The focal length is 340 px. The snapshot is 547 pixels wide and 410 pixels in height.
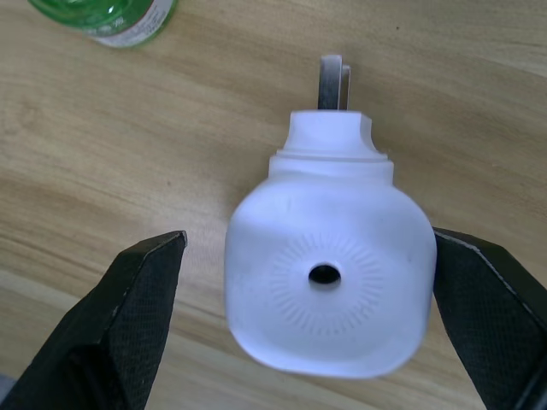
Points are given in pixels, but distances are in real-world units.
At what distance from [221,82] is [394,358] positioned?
10.9 cm

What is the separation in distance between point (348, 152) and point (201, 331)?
0.347 ft

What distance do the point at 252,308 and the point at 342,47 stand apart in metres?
0.099

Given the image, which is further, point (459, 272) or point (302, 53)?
point (302, 53)

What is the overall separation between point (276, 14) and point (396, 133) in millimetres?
64

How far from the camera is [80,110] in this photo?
0.134 meters

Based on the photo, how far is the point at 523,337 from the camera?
0.197ft

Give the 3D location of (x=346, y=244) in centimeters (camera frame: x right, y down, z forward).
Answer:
(1.7, 0.9, 8.0)

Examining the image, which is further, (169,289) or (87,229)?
(87,229)

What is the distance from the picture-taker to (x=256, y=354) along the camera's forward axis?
84mm

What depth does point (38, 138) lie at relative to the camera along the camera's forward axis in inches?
5.49

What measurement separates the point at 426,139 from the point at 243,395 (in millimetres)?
134

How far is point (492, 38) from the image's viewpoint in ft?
0.390

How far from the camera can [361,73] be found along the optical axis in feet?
0.409

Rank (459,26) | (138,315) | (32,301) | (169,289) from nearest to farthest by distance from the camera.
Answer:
1. (138,315)
2. (169,289)
3. (459,26)
4. (32,301)

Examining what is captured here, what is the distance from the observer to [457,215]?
0.423 ft

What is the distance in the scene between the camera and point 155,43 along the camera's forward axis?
0.128 m

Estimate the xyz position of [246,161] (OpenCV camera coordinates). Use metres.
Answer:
(-0.011, -0.018, 0.133)

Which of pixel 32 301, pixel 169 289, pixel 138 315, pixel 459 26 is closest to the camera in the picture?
pixel 138 315

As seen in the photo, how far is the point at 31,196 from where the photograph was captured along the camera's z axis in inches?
5.63

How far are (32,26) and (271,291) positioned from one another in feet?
0.466

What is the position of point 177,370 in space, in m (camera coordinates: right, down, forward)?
(-0.045, 0.075, 0.151)

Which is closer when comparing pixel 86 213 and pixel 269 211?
pixel 269 211
